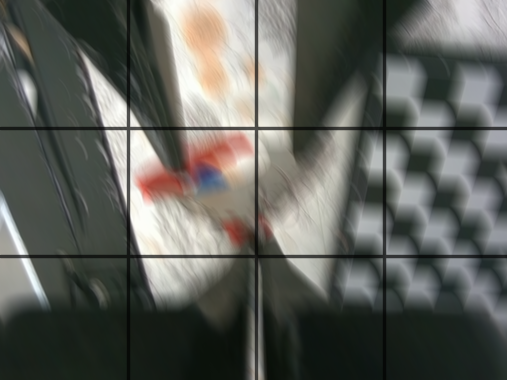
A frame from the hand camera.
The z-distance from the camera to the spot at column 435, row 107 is 323 mm.
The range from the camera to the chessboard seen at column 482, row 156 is 340 mm.
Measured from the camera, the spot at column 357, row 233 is 371 mm away.
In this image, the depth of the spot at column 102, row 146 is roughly 356 mm.
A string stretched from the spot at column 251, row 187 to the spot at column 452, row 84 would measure 260 mm.
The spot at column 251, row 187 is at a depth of 156 mm.
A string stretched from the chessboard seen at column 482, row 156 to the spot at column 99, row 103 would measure 375 mm.
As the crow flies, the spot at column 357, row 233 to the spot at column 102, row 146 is 277 mm.
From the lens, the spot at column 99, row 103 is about 341 mm away.
